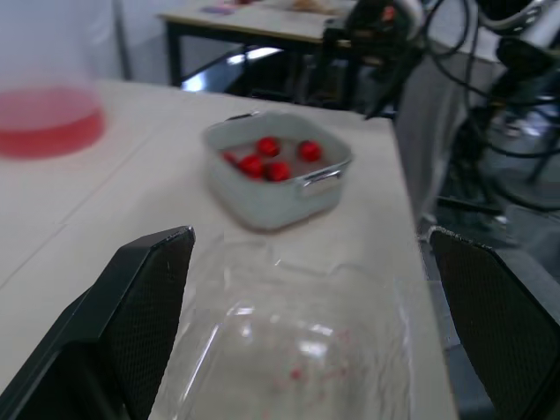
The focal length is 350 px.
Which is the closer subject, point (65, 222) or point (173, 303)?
point (173, 303)

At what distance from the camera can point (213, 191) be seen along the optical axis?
17.36 inches

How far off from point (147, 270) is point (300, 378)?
232mm

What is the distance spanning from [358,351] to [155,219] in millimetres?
256

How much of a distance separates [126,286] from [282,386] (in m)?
0.23

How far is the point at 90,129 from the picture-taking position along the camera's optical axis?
1.649 feet

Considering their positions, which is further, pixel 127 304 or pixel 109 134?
pixel 109 134

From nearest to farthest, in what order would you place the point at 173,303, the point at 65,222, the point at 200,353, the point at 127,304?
the point at 127,304 → the point at 173,303 → the point at 200,353 → the point at 65,222

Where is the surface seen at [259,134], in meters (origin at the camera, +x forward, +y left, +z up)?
(0.478, 0.028, 0.104)

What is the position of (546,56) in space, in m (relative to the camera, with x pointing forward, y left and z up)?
(0.340, -0.265, 0.152)

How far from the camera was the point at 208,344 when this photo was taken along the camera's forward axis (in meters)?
0.28

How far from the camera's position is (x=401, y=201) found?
47.0 cm

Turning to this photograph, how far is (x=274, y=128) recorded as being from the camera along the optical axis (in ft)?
1.59

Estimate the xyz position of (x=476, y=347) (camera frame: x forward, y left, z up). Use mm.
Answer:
(76, -44, -31)

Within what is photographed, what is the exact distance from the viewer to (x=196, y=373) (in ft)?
0.85

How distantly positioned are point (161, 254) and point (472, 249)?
0.07m

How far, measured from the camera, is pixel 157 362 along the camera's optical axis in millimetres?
72

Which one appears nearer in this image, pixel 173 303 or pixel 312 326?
pixel 173 303

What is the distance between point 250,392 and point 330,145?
0.30m

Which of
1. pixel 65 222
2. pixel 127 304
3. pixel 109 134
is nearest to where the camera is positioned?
pixel 127 304

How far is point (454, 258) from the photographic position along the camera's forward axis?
0.286 feet

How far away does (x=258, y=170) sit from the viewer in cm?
40.4

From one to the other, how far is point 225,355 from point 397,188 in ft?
1.11
